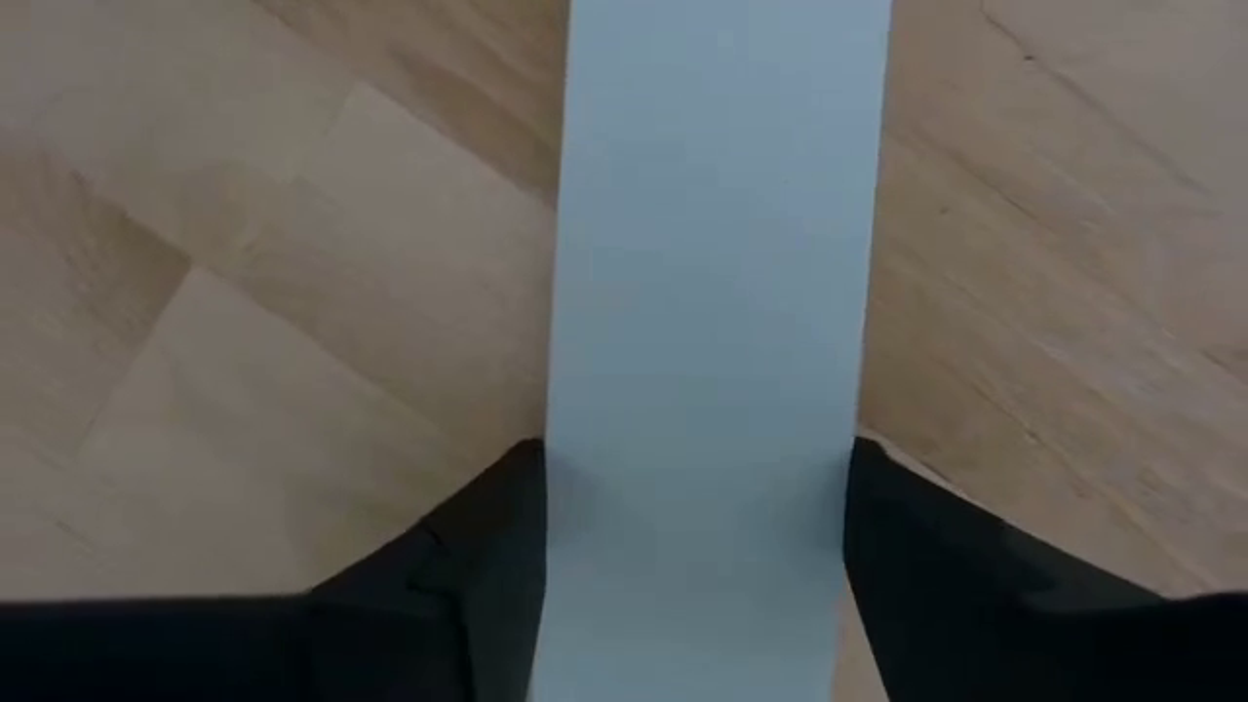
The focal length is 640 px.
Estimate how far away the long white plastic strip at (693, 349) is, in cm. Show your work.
True size ~ 4.8 cm
Edges: (553, 341), (859, 360)
Size in pixels = sqrt((859 - 553)**2 + (360 - 341)**2) = 307 px
Depth = focal length * true size / size in pixels = 640 * 4.8 / 307 = 10.0 cm
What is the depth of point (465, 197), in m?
0.113
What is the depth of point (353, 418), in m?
0.117
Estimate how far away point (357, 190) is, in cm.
11.3
